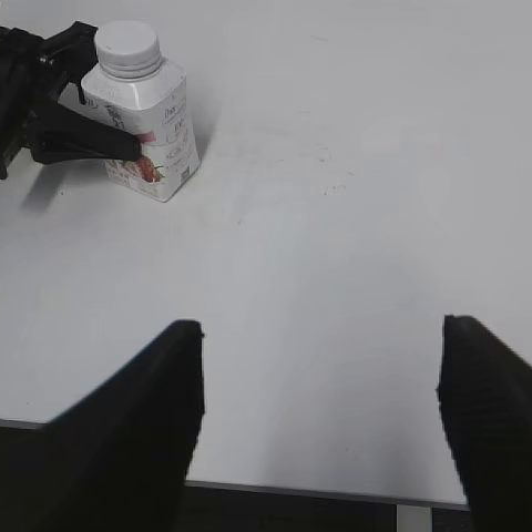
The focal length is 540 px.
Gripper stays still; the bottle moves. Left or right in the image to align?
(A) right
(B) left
A
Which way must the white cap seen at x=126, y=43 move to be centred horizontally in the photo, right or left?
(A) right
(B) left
A
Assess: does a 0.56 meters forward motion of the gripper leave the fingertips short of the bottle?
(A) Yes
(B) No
B
